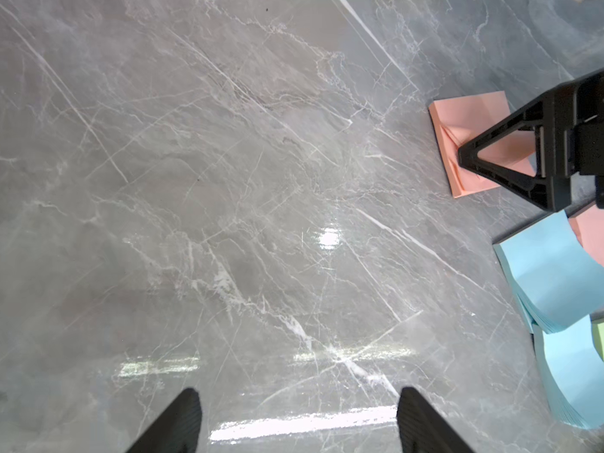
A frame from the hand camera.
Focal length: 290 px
how much do i slide the jaws over and up or down so they're lined up on the pink page at (463, 116)
1: 0.14m to the left, 0.07m up
2: 0.14m to the left, 0.07m down
3: 0.14m to the right, 0.07m up
4: 0.14m to the right, 0.07m down
Answer: 3
The pink page at (463, 116) — depth?
1: 0.51m
2: 0.24m
3: 0.11m
4: 1.09m
Answer: 2
